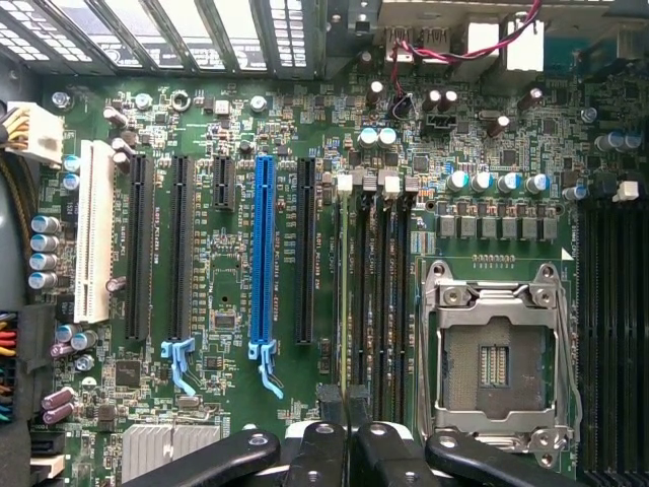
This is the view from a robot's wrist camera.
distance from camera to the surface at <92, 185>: 0.189 m
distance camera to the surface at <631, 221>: 0.202 m
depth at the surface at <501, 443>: 0.196 m
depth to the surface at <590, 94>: 0.208 m
